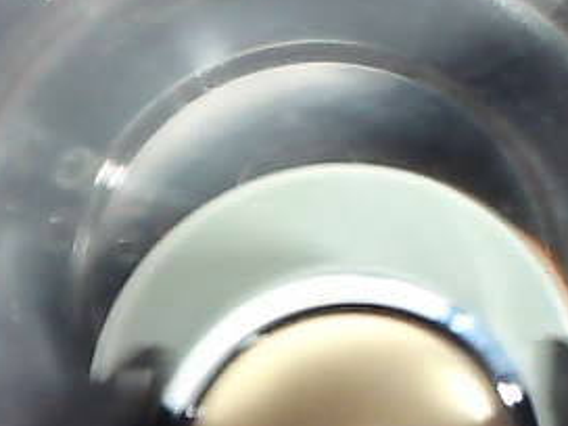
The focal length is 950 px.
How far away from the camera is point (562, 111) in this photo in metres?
0.244

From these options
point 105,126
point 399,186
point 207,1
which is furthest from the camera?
point 105,126

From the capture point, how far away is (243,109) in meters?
0.263

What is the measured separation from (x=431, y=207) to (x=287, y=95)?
0.137 m

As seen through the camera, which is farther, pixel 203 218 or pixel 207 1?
pixel 207 1

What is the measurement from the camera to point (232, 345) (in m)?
0.110

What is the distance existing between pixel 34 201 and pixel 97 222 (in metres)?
0.023

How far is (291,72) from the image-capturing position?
25.9cm

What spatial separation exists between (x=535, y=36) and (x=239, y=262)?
0.449 feet

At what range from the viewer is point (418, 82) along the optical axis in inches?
10.04

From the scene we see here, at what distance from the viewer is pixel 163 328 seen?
126 mm

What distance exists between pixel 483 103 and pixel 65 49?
0.110m

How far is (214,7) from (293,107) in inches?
1.57

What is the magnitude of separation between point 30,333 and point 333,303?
6.59 inches

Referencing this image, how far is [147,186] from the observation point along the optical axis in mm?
269

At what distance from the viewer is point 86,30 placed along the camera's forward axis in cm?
21.4

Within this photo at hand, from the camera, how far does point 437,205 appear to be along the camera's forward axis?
0.429ft

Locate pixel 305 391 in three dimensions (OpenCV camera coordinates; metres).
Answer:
(0.003, 0.020, 0.109)

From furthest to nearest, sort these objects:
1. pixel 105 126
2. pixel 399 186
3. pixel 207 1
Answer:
pixel 105 126 > pixel 207 1 > pixel 399 186

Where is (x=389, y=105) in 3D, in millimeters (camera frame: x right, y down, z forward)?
(29, -30, 259)

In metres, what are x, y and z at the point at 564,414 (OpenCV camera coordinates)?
(0.034, 0.024, 0.115)
